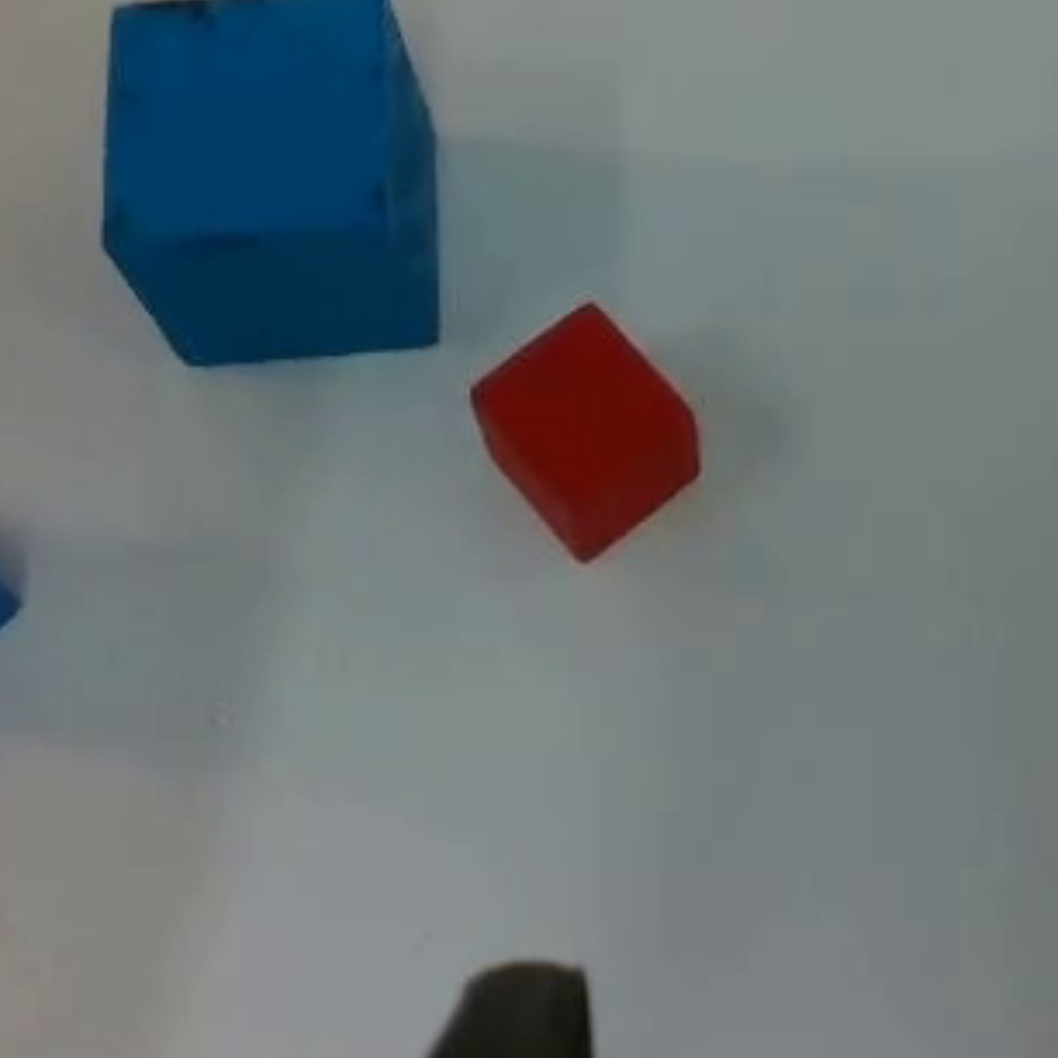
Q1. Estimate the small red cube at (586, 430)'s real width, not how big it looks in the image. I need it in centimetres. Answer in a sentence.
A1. The small red cube at (586, 430) is roughly 3 centimetres across.

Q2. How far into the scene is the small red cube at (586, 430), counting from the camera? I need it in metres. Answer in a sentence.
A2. From the viewpoint of this photo, the small red cube at (586, 430) is 0.36 metres away.

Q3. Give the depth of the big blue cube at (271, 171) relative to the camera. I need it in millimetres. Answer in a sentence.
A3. The big blue cube at (271, 171) is at a depth of 359 millimetres.

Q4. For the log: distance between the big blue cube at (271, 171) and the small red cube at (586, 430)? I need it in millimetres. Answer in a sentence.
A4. The small red cube at (586, 430) lies at a distance from the big blue cube at (271, 171) of about 69 millimetres.

